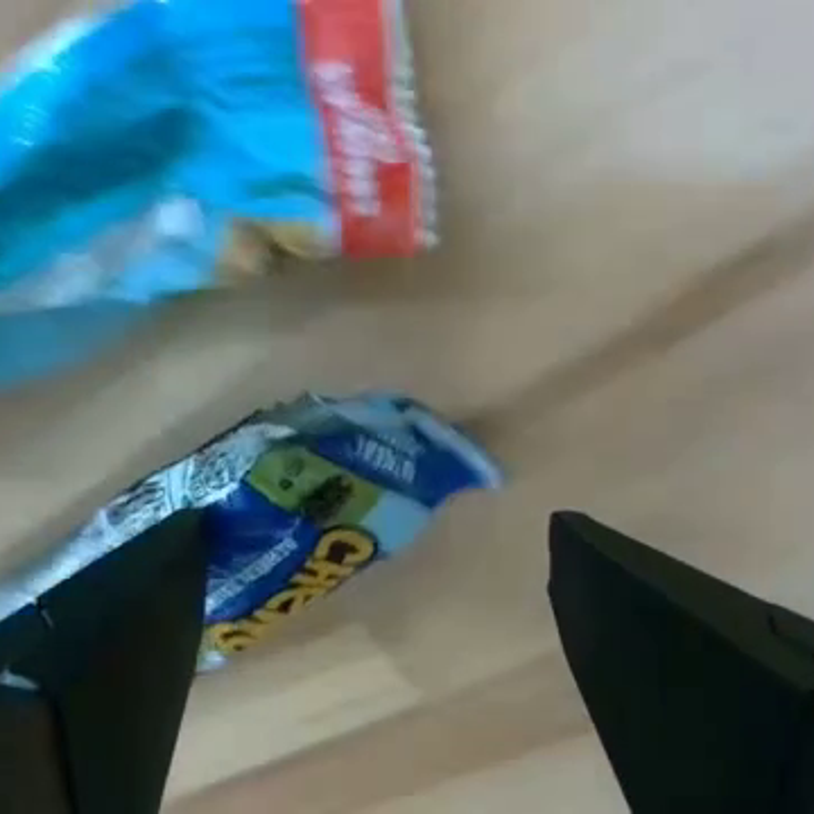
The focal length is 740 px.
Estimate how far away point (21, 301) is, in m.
0.102
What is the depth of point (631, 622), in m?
0.081
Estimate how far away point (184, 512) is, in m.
0.103
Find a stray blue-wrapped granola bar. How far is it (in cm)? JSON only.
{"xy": [317, 485], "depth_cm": 10.1}
